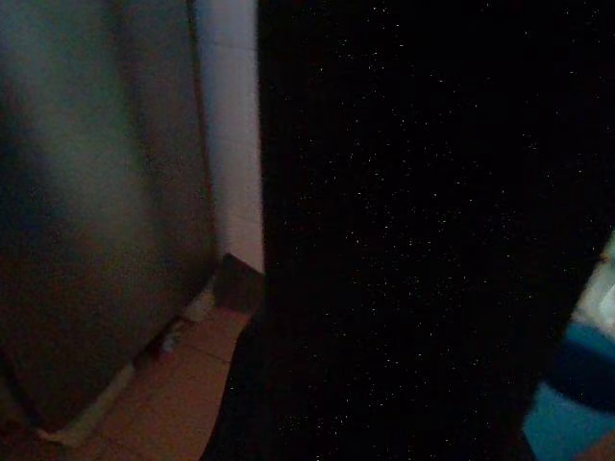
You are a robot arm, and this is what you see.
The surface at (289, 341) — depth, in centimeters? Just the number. 6.1
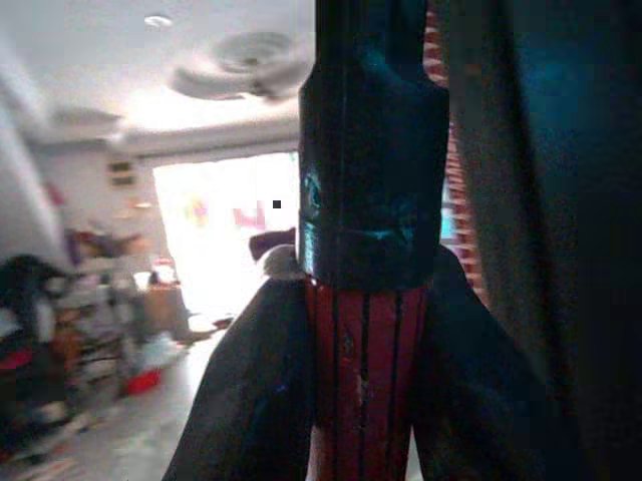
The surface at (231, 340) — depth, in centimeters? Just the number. 6.4
